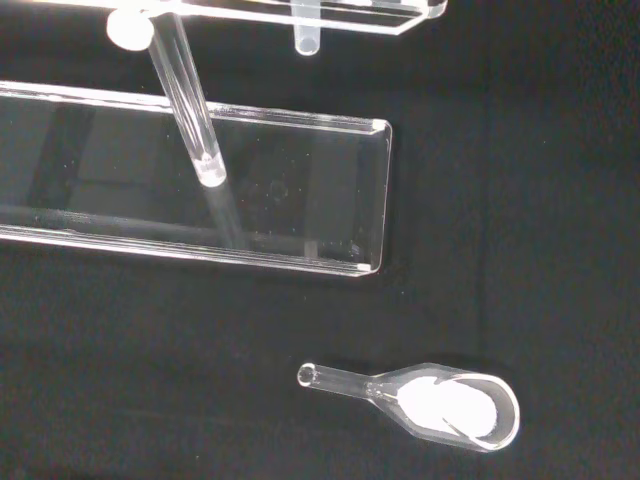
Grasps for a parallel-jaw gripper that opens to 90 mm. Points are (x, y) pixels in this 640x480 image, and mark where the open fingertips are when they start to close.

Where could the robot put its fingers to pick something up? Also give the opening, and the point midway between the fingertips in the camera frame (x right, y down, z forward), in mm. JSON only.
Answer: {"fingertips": [[415, 337], [505, 479]], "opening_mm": 77, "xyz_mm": [66, 80, 299]}

